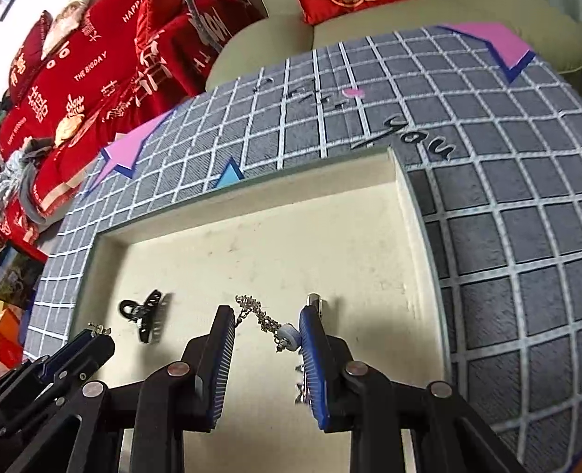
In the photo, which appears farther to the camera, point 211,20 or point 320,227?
point 211,20

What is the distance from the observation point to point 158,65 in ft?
2.196

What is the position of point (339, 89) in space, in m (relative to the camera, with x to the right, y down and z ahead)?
(0.052, -0.151, 0.268)

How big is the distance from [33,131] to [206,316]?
2.419 meters

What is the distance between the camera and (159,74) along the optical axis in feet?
2.287

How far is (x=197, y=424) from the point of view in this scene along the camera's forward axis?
0.058m

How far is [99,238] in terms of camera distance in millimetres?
254

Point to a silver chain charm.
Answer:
(273, 328)

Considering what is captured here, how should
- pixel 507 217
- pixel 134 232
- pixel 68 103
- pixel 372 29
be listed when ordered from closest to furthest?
1. pixel 507 217
2. pixel 134 232
3. pixel 372 29
4. pixel 68 103

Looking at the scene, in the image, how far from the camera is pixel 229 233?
0.727 feet

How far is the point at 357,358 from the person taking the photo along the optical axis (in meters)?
0.144

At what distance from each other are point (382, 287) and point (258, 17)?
4.788ft

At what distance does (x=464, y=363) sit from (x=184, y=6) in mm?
1305

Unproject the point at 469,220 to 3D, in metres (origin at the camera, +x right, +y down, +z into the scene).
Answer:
(0.114, -0.011, 0.157)

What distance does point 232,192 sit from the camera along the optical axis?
20.4cm

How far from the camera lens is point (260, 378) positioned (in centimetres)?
15.6

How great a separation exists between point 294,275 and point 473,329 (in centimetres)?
11.5

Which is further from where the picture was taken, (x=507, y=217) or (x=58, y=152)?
(x=58, y=152)
